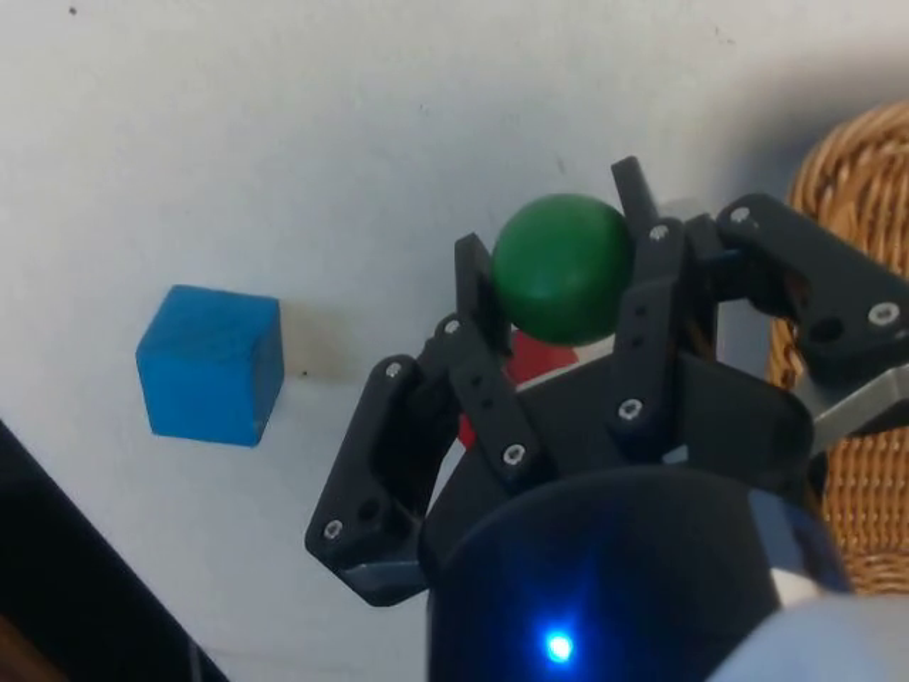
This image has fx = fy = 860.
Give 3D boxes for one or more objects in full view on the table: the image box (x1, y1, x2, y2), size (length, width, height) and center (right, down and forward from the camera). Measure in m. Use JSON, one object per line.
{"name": "blue cube", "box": [136, 286, 284, 446], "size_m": [0.051, 0.047, 0.051], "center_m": [-0.107, 0.009, 0.394]}

